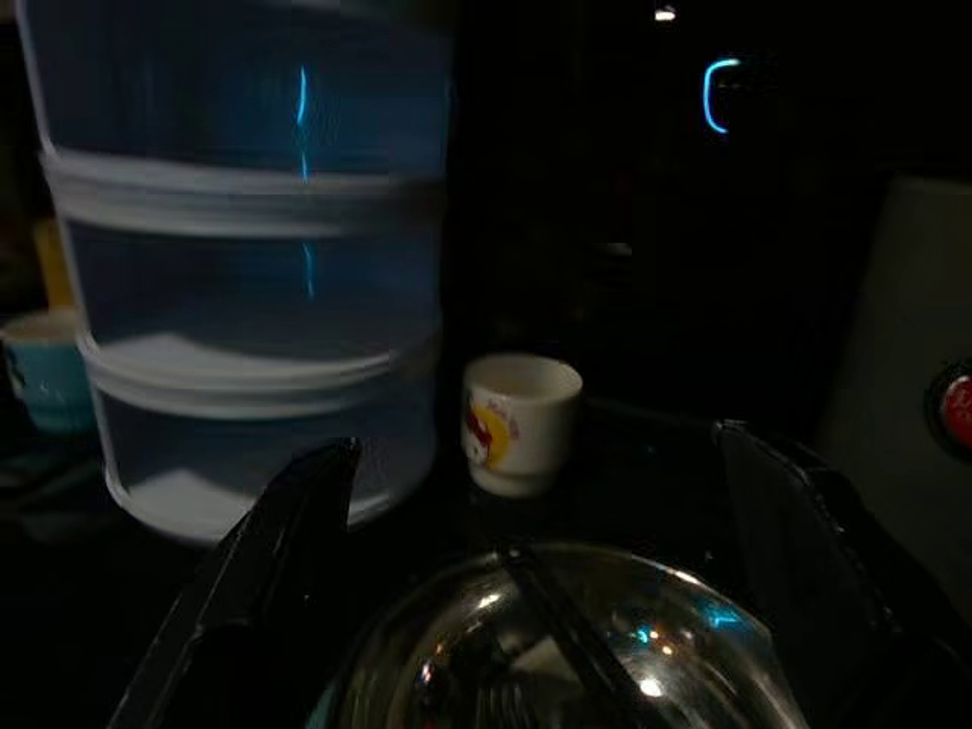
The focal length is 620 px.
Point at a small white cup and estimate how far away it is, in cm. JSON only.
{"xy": [518, 421], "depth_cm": 42.7}
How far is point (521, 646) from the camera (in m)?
0.258
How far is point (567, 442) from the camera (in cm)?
45.6
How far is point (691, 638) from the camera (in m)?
0.259
